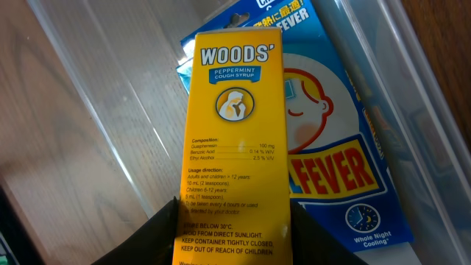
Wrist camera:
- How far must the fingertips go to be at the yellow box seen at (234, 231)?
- about 0.6 in
